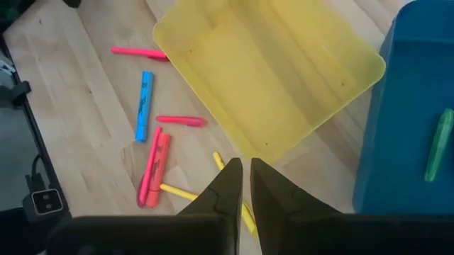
**Question:** If a banner gradually covered the image from the bottom up, which of the green marker at (445, 126) or the blue marker at (147, 75) would be hidden first?
**Answer:** the green marker

**Question:** Scanning the image like a line of English text, which would you come to first, the green marker at (445, 126) or the blue marker at (147, 75)?
**Answer:** the blue marker

**Question:** Suppose a tracker confused the two and placed the blue marker at (147, 75) at the green marker at (445, 126)'s location. In the image, is its error toward the right or left?
**Answer:** right

